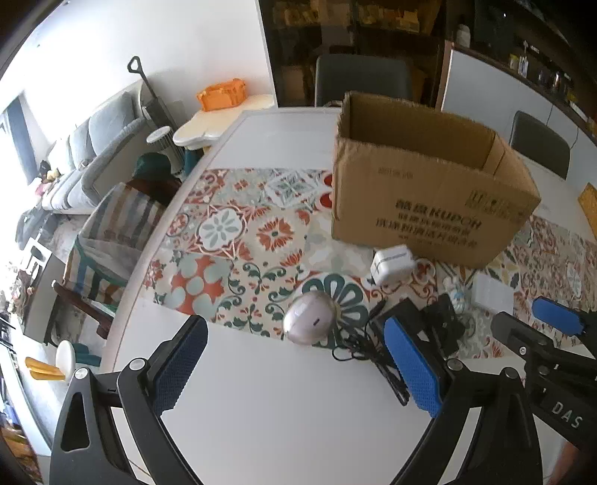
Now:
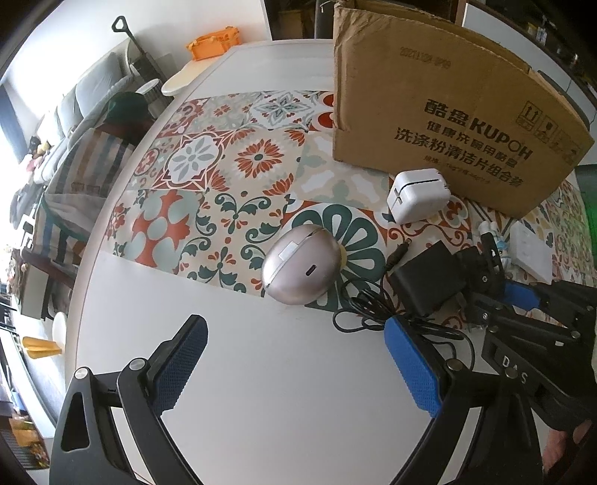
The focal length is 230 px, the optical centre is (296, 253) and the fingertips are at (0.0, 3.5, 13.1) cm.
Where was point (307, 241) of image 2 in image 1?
[313, 302]
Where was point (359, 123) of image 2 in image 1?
[350, 216]
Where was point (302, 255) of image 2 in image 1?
[310, 312]
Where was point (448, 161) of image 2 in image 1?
[416, 237]
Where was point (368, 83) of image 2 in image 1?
[355, 192]
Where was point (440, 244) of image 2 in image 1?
[408, 301]
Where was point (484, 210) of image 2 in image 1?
[449, 267]
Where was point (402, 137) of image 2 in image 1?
[380, 224]
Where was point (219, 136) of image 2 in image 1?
[241, 211]
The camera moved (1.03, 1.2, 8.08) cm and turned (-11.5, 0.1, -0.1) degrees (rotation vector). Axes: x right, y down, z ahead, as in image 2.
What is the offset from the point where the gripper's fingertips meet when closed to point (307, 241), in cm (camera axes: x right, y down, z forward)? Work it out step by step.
Same point in image 1: (313, 302)
Lens distortion: too large to triangulate
Depth ≈ 15.8 cm
Right of the camera = (x - centre x) * depth / focal length = (307 - 296) * 15.8 / 230 = 0.8 cm
Down from the camera = (y - centre y) * depth / focal length = (241 - 253) * 15.8 / 230 = -0.8 cm
From the fingertips = (right, down, depth) - fingertips = (0.8, -0.8, 15.8) - (0.0, 3.5, 13.1) = (0.8, -4.3, 2.7) cm
Would closing now pinch that exact spot? no
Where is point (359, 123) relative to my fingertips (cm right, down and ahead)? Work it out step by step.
Same point in image 1: (350, 216)
Lens distortion: too large to triangulate
Depth ≈ 15.4 cm
Right of the camera ≈ 5.0 cm
Down from the camera ≈ -10.2 cm
From the fingertips = (right, down, depth) - fingertips = (5.0, -10.2, 15.4) - (0.0, 3.5, 13.1) = (5.0, -13.7, 2.3) cm
Would closing now pinch that exact spot? no
